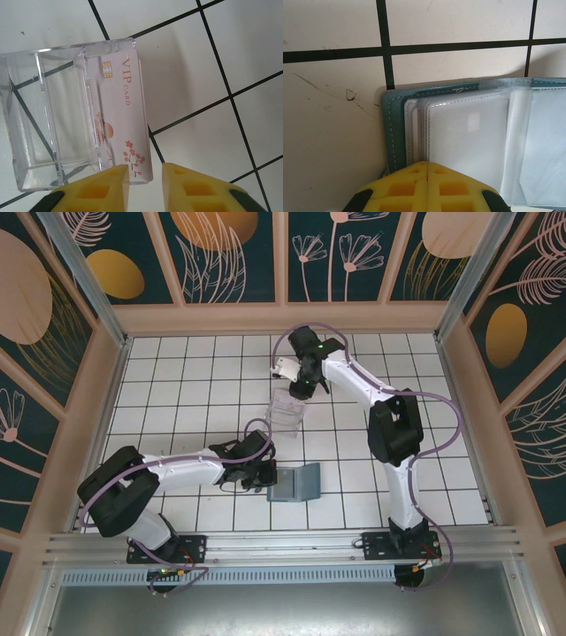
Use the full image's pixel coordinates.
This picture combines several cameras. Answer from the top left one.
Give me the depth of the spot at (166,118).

18.9 cm.

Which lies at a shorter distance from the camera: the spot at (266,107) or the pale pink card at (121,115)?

The pale pink card at (121,115).

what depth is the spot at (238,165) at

21.0 cm.

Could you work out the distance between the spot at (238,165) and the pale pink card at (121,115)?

16.9 cm.

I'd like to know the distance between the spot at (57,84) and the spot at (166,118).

11.6 cm.

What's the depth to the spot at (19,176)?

17.6 cm.

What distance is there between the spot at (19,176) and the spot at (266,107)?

28.1 cm.

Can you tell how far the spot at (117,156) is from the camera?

13.4 cm.

